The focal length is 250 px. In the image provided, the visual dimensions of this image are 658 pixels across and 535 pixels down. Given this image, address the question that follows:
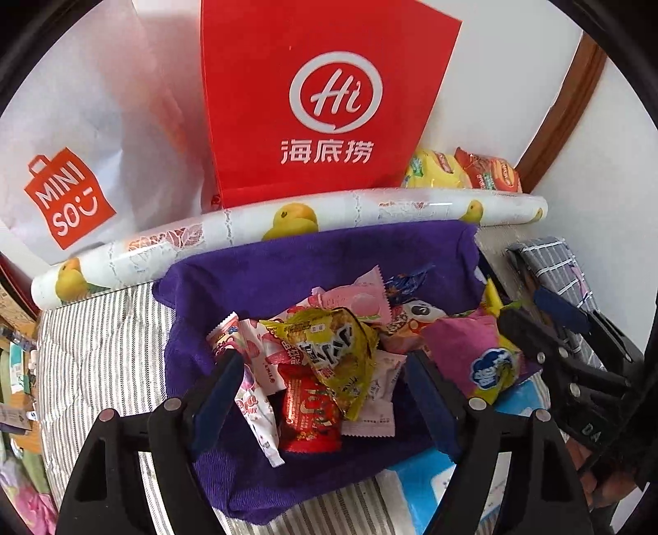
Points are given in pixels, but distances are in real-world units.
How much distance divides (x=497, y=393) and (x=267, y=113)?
29.3 centimetres

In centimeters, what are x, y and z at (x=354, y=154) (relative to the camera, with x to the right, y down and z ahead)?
(3.1, -13.7, 23.8)

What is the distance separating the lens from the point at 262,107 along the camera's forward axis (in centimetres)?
16.9

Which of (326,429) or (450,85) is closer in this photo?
(326,429)

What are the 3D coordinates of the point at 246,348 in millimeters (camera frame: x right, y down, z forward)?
(-59, 47, 182)

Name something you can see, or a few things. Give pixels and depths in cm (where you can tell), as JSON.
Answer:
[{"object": "red packet", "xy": [311, 411], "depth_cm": 15.8}, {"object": "red Hi paper bag", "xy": [324, 98], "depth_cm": 17.5}, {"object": "yellow snack bag", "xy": [329, 350], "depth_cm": 13.3}, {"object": "fruit-print roll", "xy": [287, 217], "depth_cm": 21.8}, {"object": "white Miniso bag", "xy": [74, 164]}, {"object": "purple towel", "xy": [287, 280], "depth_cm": 24.1}]

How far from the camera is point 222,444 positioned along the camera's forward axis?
135 mm

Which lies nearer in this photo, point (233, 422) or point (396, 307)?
point (233, 422)

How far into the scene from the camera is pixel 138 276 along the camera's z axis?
19.5cm

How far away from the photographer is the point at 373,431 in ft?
0.519

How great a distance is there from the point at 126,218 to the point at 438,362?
283 millimetres

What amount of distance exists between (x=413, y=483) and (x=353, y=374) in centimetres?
8.5

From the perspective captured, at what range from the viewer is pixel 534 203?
0.345m

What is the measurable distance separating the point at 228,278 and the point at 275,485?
0.178 meters

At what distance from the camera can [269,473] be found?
5.33 inches

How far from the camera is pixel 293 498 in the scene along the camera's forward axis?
0.389 feet

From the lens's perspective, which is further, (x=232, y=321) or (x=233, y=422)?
(x=232, y=321)

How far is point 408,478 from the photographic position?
0.382 feet
